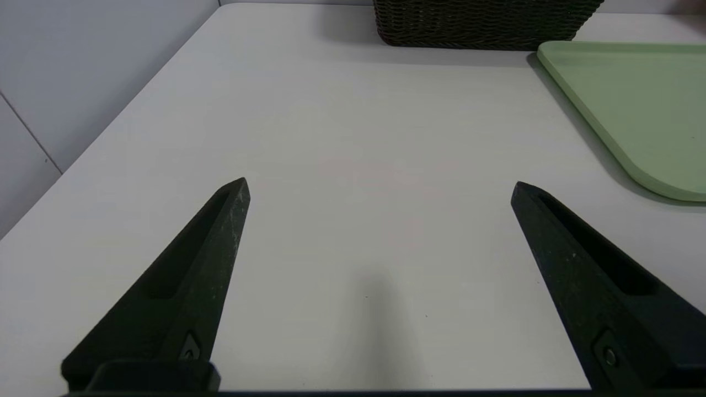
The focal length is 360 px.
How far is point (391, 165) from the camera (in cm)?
27.6
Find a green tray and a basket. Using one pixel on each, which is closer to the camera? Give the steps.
Green tray: at (633, 84), depth ≈ 37.6 cm
Basket: at (447, 23), depth ≈ 41.4 cm
Depths: 37.6 < 41.4
Answer: green tray
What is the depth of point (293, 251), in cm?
21.6
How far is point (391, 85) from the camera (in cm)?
37.1
